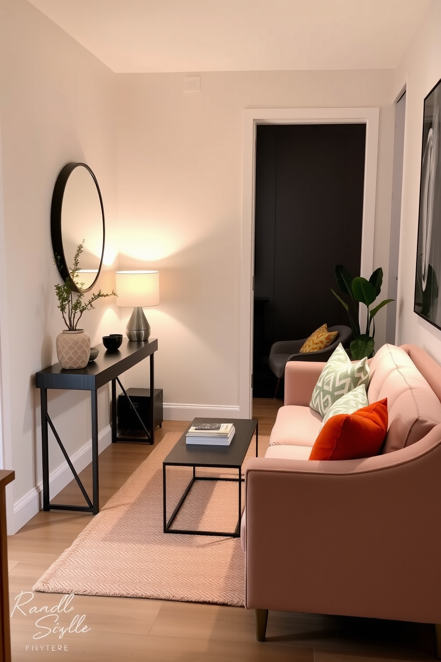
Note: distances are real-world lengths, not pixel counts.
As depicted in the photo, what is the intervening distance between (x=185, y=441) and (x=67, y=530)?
0.73m

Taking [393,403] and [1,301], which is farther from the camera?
[1,301]

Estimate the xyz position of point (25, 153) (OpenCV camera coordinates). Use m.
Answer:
(-0.98, -0.89, 3.05)

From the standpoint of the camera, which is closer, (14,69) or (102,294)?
(14,69)

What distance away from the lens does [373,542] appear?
1.95 metres

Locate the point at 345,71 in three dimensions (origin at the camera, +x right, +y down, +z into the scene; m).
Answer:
(0.91, -1.88, 4.38)

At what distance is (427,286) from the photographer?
293cm

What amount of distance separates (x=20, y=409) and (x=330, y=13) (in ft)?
8.65

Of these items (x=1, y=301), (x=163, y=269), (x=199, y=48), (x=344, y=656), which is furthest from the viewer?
(x=163, y=269)

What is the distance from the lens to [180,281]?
187 inches

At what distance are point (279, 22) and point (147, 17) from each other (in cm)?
74

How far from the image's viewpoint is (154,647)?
2.11m

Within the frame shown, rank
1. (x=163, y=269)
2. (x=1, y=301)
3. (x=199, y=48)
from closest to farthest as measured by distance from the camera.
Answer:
(x=1, y=301), (x=199, y=48), (x=163, y=269)

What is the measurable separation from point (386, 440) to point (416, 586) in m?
0.47

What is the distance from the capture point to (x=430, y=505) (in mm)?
1891

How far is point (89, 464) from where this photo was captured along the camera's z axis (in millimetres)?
3963

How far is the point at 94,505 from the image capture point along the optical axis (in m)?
3.19

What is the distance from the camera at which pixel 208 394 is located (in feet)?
15.8

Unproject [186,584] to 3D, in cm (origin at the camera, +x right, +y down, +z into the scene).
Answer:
(-14, 105, 250)

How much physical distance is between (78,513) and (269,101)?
3155 millimetres

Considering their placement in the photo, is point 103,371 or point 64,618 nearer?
point 64,618

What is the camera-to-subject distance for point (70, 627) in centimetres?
223

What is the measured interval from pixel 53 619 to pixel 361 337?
2737 millimetres
